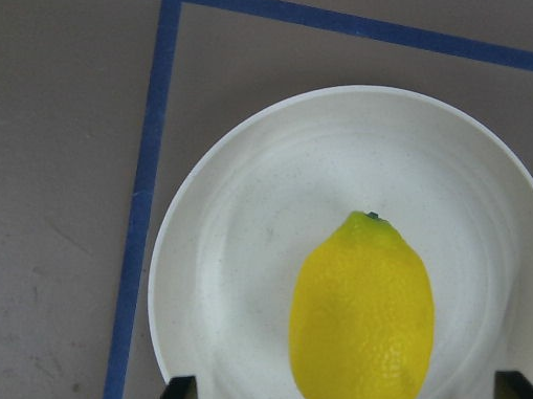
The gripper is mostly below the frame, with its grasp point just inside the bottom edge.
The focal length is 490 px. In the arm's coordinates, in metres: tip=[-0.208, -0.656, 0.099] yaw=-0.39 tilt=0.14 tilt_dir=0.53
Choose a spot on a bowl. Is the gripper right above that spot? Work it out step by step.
Bowl: pixel (392, 152)
Where the gripper would land: (330, 355)
Offset right in the picture ≈ 0.040 m
Offset up in the picture ≈ 0.087 m
Picture right, in the arm's axes = (cos(yaw), sin(yaw)) = (cos(-0.39), sin(-0.39)) = (0.925, -0.380)
Picture up, in the arm's axes = (-sin(yaw), cos(yaw)) = (0.380, 0.925)
Move = offset right × picture right + offset up × picture up = 0.040 × (0.925, -0.380) + 0.087 × (0.380, 0.925) = (0.070, 0.065) m
New position = tip + move = (-0.208, -0.656) + (0.070, 0.065) = (-0.138, -0.591) m
Distance to move = √(0.070² + 0.065²) = 0.096 m
Lined up (within 0.02 m)? 0.096 ≥ 0.02, so no
